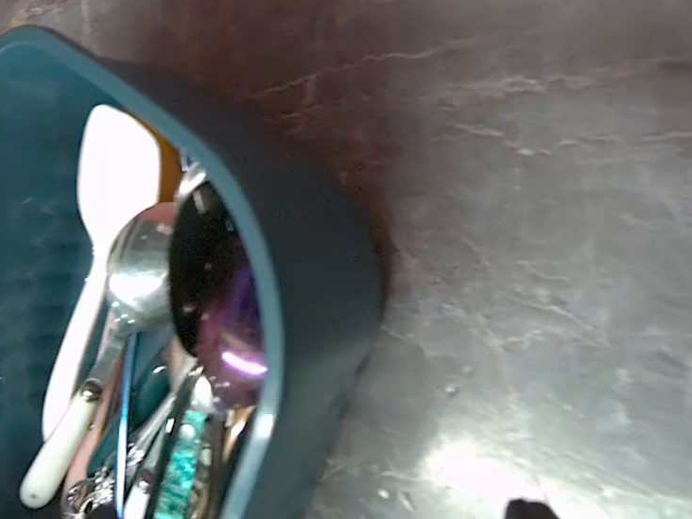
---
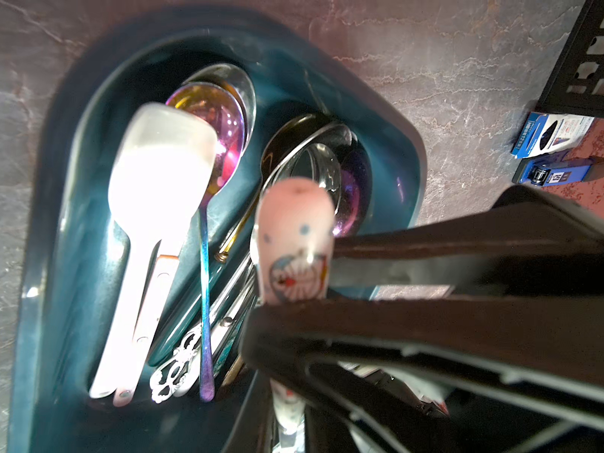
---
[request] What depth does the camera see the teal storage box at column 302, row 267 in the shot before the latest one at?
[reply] 6.1in
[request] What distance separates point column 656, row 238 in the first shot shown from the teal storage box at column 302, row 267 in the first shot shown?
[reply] 3.4in
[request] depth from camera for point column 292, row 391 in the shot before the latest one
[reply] 5.9in
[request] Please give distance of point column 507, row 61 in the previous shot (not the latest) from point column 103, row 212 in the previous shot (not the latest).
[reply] 6.5in
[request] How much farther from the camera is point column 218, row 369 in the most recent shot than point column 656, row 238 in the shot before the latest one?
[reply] 1.8in
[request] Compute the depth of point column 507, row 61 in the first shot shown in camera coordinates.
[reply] 6.8in
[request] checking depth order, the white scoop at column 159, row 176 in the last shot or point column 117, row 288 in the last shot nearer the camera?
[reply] The white scoop at column 159, row 176 in the last shot
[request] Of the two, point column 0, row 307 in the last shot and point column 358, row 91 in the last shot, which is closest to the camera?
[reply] Point column 358, row 91 in the last shot
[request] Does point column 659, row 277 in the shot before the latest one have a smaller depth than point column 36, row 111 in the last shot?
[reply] No
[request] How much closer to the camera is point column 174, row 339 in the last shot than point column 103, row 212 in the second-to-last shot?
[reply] 3.4in
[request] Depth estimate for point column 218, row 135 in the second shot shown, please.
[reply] 4.5in
